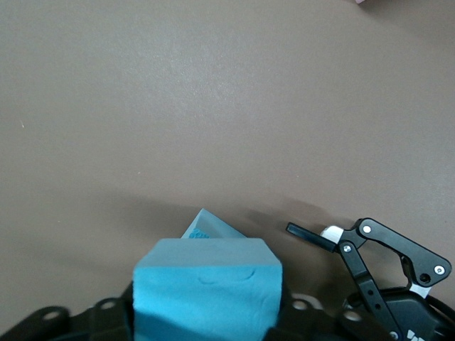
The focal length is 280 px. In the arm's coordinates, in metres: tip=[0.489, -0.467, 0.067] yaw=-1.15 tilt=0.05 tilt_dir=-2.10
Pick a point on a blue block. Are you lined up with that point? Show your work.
Blue block: at (210, 289)
Where the gripper would land: (215, 234)
Error right in the picture ≈ 0.002 m
Error up in the picture ≈ 0.024 m (measured parallel to the ground, though from here the point appears below the landing spot)
Picture right, in the arm's axes = (cos(yaw), sin(yaw)) = (cos(-1.15), sin(-1.15)) = (0.408, -0.913)
Picture up, in the arm's axes = (-sin(yaw), cos(yaw)) = (0.913, 0.408)
Move = error right * picture right + error up * picture up = 0.002 * (0.408, -0.913) + 0.024 * (0.913, 0.408) = (0.023, 0.008) m
New position = tip + move = (0.489, -0.467) + (0.023, 0.008) = (0.512, -0.459) m
Distance to move = sqrt(0.023^2 + 0.008^2) = 0.024 m
Lined up (within 0.02 m)? 0.024 >= 0.02, so no
